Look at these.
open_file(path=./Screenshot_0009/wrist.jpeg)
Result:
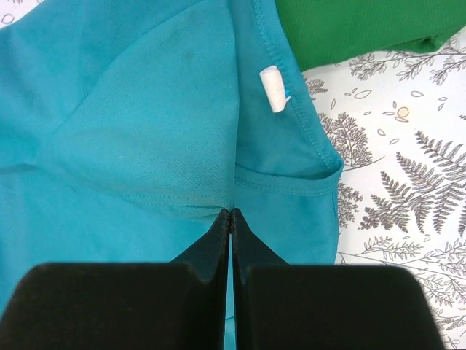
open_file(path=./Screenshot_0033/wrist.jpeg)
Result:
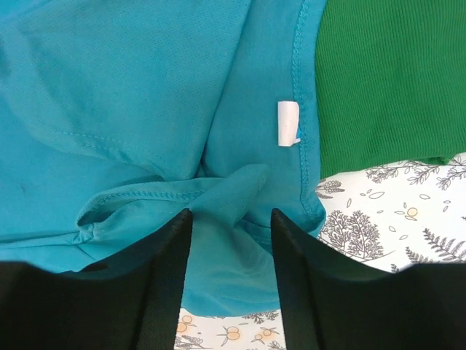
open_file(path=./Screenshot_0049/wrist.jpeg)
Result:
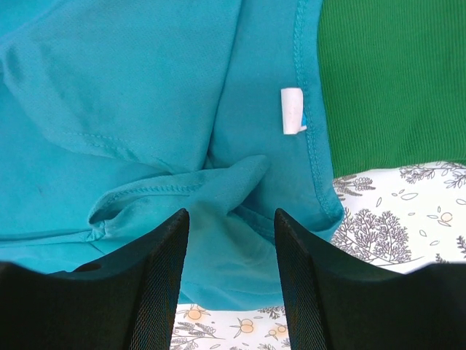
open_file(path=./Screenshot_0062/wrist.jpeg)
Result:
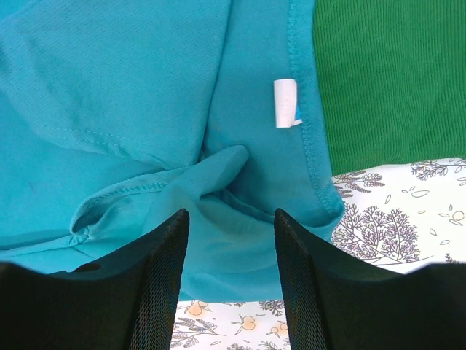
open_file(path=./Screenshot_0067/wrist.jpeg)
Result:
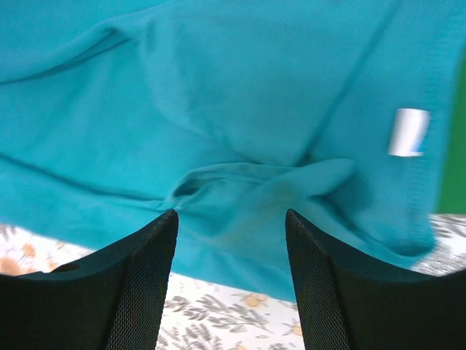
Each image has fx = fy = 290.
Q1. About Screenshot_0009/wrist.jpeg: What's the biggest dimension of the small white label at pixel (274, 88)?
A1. 28 mm

